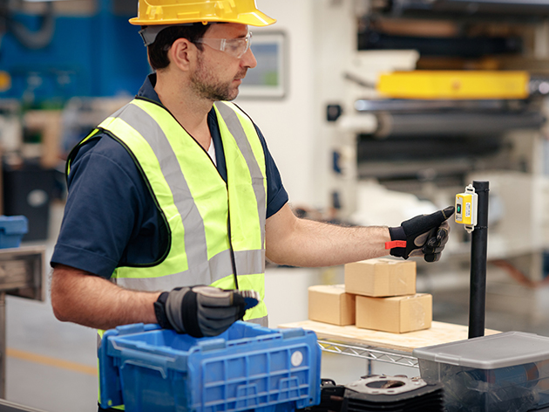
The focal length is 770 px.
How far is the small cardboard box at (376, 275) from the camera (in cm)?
249.6
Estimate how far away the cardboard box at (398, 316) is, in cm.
245.5
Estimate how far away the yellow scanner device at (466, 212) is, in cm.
199.0
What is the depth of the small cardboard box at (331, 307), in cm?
255.7
